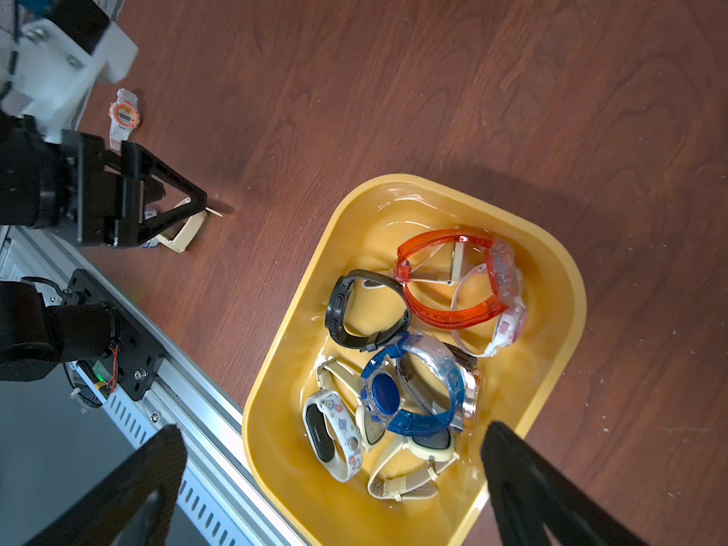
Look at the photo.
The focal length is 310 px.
Looking at point x=448, y=263 and point x=216, y=439, the one further back is point x=216, y=439.
The estimated depth of point x=417, y=108 from the camera is 10.9 in.
The camera depth at point x=252, y=280 is 12.3 in.
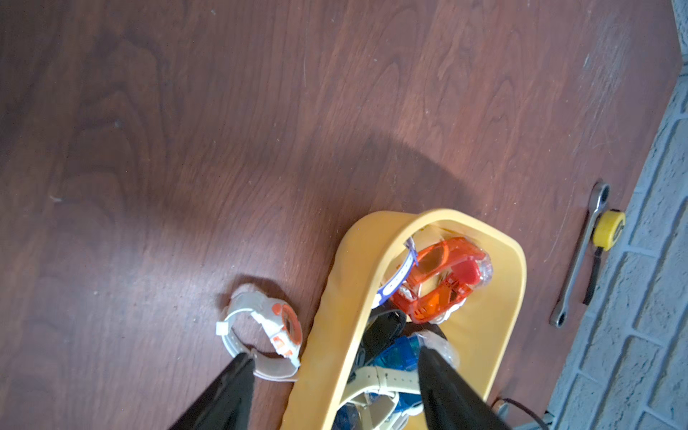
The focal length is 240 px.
Looking at point x=393, y=389 and point x=514, y=207, the one further back is point x=514, y=207.
The estimated depth of point x=308, y=106 from the camera is 6.1 in.
The camera depth at point x=501, y=86 is 9.3 in.
